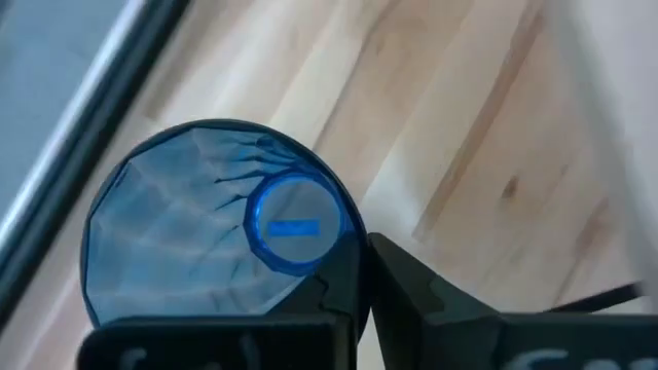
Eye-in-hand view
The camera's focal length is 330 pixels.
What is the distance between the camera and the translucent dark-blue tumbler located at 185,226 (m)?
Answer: 0.126 m
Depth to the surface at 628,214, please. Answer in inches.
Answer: 9.4 in
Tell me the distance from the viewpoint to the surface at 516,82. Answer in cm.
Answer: 24.4 cm
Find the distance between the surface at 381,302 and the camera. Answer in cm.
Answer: 8.2 cm
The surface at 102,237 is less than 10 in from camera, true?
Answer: yes
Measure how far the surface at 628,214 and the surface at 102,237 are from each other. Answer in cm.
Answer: 31.9 cm
